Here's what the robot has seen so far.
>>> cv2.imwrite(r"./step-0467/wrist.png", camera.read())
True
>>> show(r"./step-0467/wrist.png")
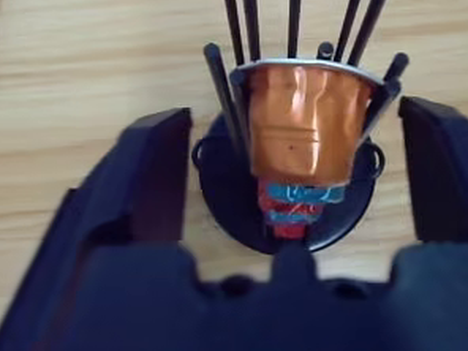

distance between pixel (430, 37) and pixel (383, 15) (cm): 3.7
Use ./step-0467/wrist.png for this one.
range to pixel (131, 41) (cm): 32.3
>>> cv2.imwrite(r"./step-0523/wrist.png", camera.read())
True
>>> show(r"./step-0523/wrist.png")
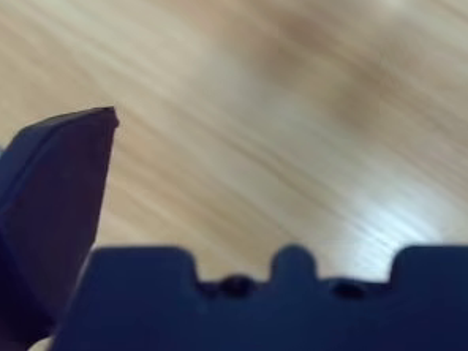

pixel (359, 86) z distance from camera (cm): 28.9
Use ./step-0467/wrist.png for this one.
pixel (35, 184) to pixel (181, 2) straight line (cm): 15.2
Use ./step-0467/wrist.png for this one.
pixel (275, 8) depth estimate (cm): 32.1
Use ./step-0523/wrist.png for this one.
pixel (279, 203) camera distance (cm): 30.0
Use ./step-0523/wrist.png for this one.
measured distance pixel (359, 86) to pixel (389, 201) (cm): 7.5
